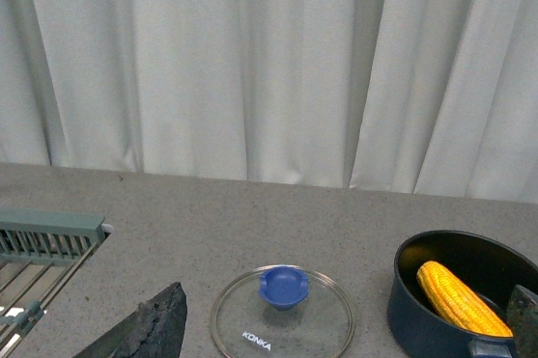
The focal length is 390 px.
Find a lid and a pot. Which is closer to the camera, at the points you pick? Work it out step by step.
Lid: pixel (282, 321), depth ≈ 45.5 cm
Pot: pixel (462, 356), depth ≈ 37.5 cm
Depths: 37.5 < 45.5
Closer to the camera: pot
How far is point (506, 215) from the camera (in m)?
0.706
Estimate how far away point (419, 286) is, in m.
0.500
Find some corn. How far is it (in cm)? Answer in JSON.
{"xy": [451, 297], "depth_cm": 42.3}
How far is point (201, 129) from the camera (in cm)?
69.4
